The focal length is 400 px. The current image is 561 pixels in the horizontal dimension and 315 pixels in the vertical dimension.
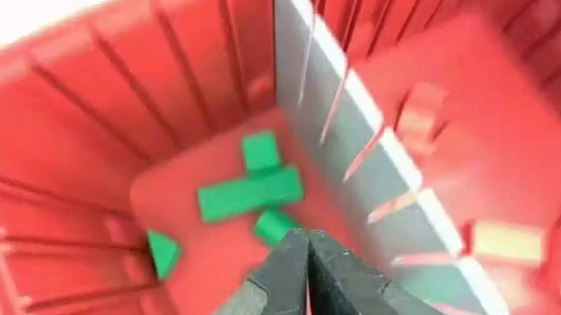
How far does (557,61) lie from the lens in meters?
0.360

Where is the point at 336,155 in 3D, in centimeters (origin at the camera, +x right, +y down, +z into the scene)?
(3.7, -0.1, 26.7)

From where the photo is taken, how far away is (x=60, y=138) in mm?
237

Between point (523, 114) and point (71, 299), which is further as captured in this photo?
point (523, 114)

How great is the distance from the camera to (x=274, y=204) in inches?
14.04

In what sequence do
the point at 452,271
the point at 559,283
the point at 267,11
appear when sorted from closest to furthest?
1. the point at 452,271
2. the point at 267,11
3. the point at 559,283

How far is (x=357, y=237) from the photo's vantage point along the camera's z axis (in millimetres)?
337

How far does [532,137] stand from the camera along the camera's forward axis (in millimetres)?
378

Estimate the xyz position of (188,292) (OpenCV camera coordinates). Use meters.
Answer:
(-0.081, 0.119, 0.341)

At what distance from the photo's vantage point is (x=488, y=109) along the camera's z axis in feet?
1.266

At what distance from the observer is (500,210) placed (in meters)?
0.361

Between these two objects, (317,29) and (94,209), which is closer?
(317,29)

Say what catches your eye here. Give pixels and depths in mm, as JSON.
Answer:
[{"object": "green blocks", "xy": [247, 187], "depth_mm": 352}]

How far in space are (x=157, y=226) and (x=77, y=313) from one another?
0.537ft

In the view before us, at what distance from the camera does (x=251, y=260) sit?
0.349 metres

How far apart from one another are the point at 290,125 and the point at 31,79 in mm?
229

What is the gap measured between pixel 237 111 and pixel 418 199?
0.689ft

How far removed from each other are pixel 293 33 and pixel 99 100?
0.398ft
